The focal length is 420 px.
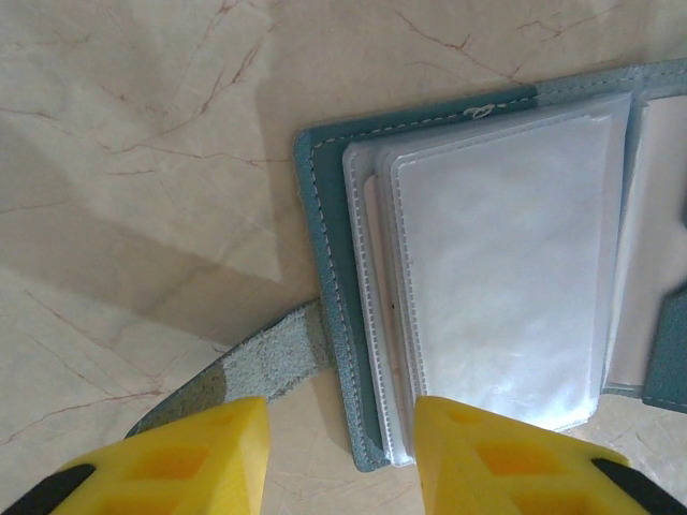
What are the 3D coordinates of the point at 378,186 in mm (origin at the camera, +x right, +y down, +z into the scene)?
(9, -16, 90)

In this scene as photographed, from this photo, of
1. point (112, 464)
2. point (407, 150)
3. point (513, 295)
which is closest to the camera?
point (112, 464)

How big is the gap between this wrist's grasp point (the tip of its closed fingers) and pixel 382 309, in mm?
27

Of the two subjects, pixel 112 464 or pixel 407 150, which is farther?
pixel 407 150

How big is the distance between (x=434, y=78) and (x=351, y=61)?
1.9cm

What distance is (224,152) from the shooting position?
88 mm

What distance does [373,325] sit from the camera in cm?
10.6

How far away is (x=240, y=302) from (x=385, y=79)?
2.39 inches

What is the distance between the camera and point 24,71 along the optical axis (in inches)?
2.95

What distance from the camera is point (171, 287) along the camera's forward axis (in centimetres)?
9.7

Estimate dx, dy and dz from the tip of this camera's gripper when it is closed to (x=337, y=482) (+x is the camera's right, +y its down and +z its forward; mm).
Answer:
(-1, 37, 42)

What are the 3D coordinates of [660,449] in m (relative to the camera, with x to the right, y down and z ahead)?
(0.133, 0.078, 0.172)

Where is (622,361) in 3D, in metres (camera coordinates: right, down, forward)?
(0.091, 0.033, 0.133)

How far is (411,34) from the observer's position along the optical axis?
88 millimetres

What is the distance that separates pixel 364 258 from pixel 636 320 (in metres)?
0.091

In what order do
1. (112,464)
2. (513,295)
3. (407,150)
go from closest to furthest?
(112,464) < (407,150) < (513,295)

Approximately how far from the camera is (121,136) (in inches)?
3.25

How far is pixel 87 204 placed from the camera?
0.086 metres

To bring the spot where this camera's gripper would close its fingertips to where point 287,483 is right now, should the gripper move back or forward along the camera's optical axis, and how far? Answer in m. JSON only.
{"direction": "forward", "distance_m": 0.037}

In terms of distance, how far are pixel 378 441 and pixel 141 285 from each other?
79 mm

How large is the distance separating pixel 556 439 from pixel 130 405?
0.316ft

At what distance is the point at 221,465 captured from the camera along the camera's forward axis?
0.063 meters

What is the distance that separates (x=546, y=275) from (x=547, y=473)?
57 millimetres

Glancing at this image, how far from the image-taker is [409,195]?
0.090 m

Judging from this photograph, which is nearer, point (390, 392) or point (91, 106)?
point (91, 106)

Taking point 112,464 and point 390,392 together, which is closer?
point 112,464

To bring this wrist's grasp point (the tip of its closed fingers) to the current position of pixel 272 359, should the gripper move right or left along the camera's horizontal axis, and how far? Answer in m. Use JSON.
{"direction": "left", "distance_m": 0.018}
